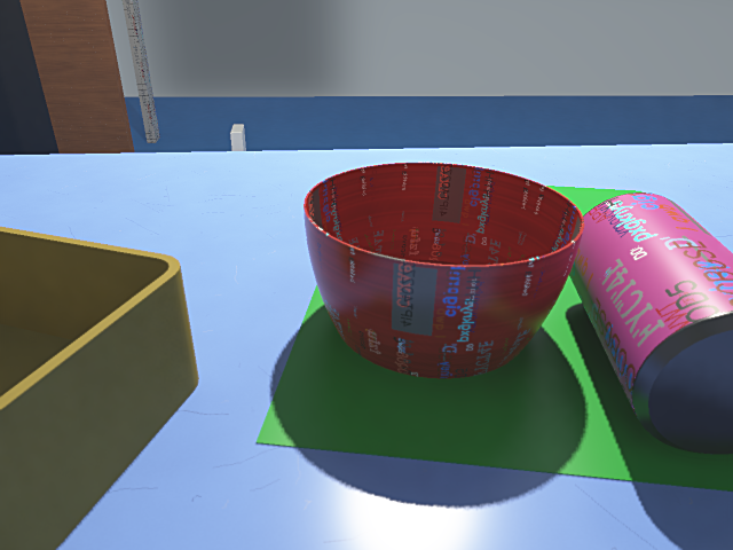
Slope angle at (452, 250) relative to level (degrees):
70
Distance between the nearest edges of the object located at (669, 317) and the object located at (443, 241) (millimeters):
9
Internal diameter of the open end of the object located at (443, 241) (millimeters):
129
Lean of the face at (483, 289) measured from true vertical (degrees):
4
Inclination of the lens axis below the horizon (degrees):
29
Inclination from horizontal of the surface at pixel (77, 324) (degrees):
90
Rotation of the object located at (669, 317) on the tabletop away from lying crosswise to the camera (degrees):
84
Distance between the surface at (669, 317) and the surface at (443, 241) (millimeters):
155
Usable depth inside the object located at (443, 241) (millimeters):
58
